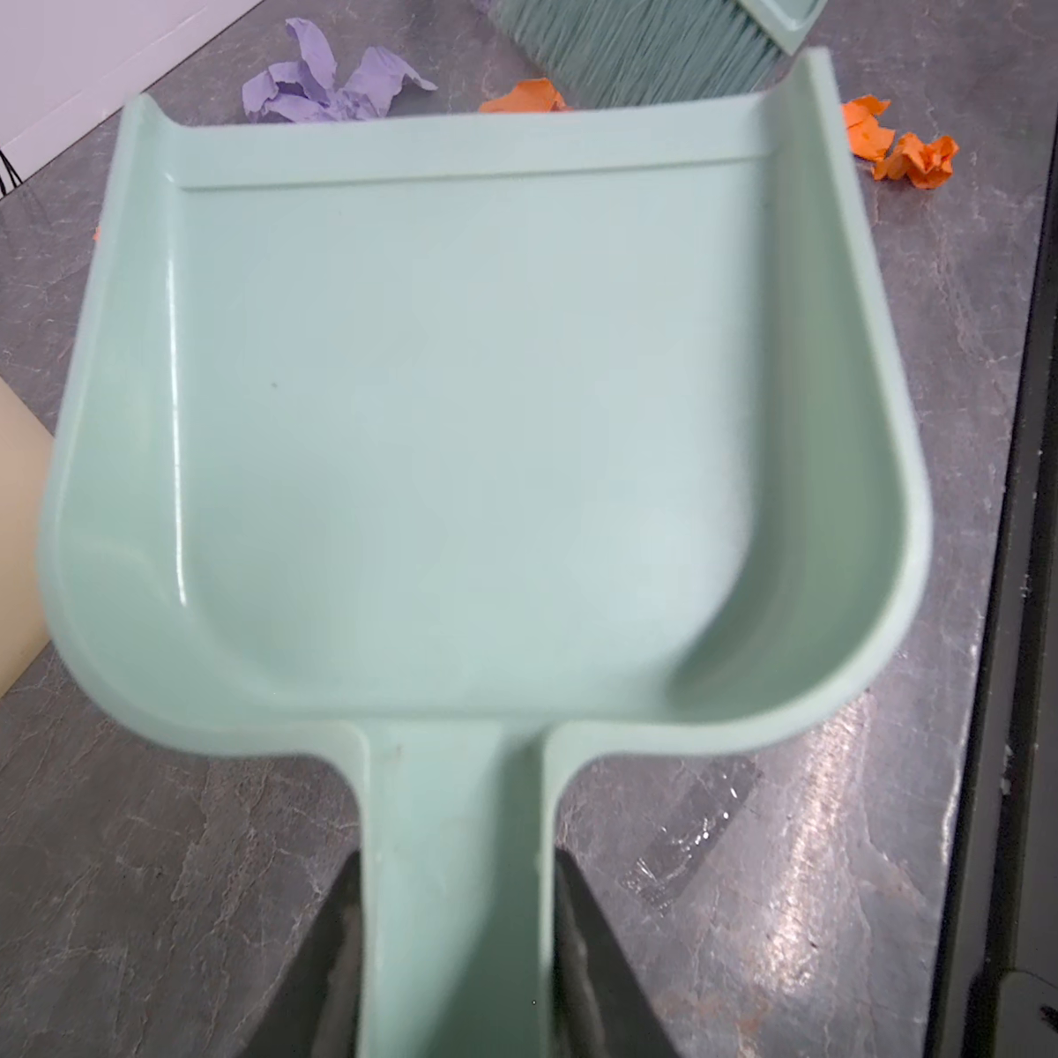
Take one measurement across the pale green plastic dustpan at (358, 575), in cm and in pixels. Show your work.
Physical size ≈ 12.9 cm
Endpoints: (45, 598), (929, 535)
Size in pixels = √((929 − 45)² + (598 − 535)²) = 886 px
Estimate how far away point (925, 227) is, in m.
0.392
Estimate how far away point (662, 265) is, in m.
0.123
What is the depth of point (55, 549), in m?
0.092
